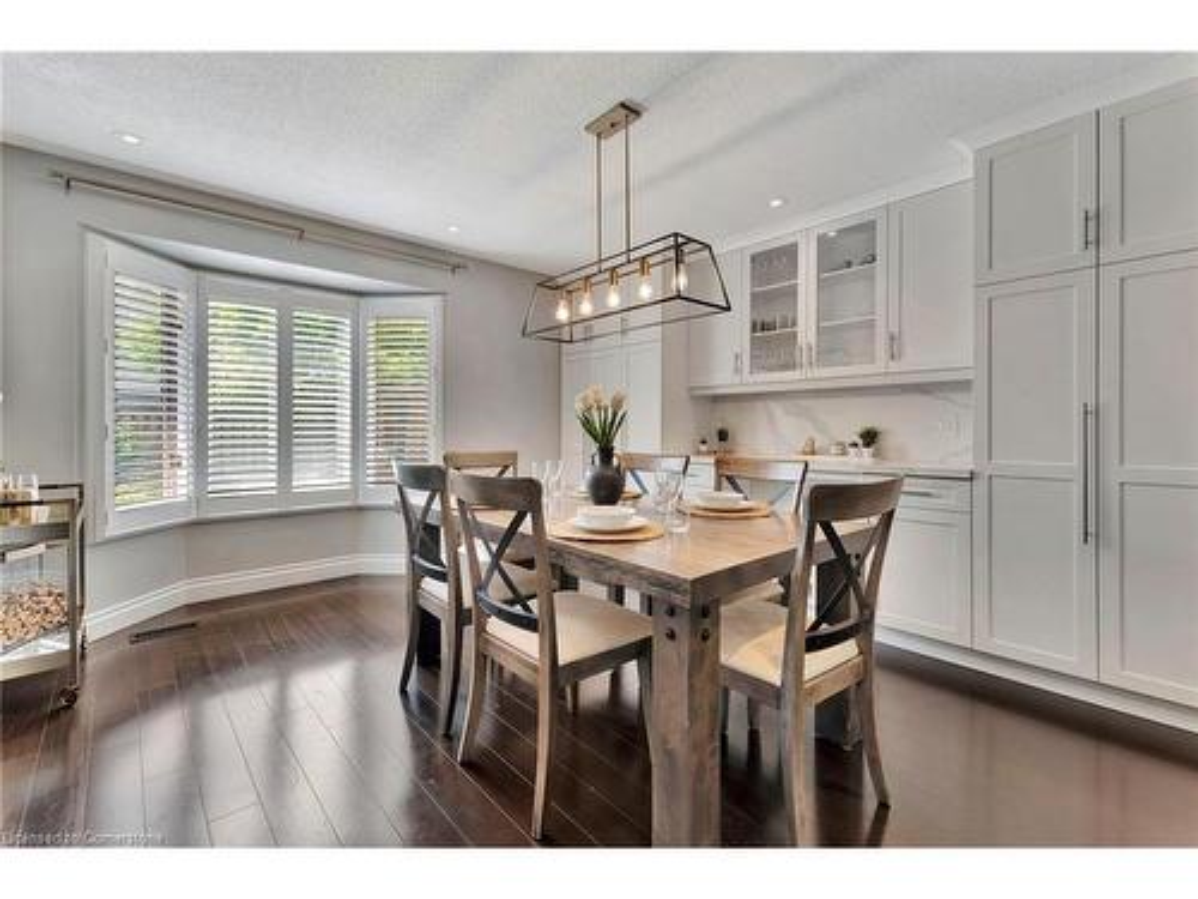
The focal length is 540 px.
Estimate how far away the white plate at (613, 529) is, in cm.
174.1
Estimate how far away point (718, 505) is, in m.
2.195
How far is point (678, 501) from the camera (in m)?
1.901
